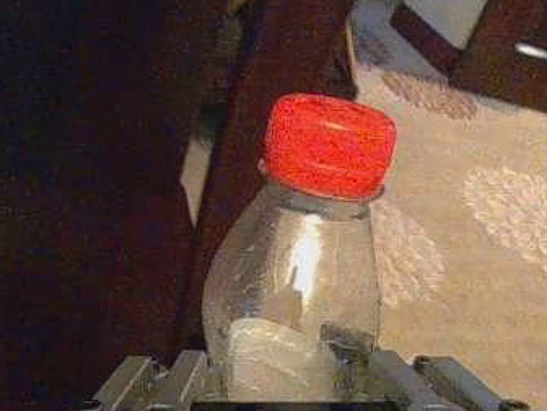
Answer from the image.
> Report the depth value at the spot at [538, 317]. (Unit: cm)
102.4
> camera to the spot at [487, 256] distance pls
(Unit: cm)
113.1
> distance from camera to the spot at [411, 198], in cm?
123.1
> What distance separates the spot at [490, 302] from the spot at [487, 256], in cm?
13.1
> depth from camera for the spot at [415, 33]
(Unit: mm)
2032
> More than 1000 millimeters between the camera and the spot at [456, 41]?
yes
